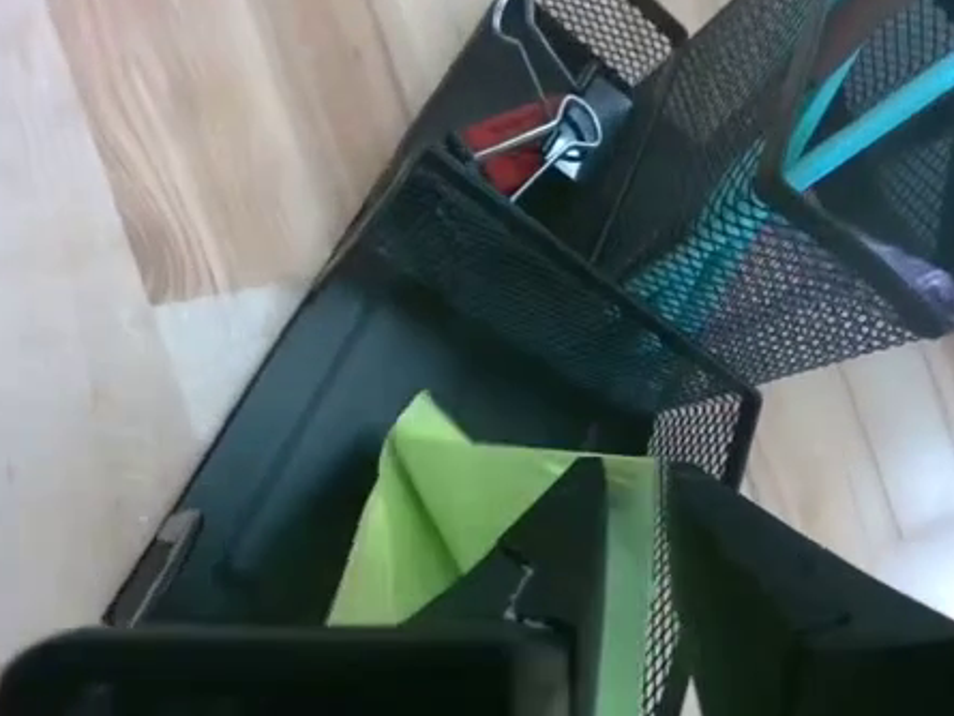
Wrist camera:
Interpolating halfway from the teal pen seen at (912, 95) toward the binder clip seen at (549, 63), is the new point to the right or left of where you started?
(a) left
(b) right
(a) left

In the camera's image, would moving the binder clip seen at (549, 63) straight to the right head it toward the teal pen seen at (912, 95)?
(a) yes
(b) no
(a) yes

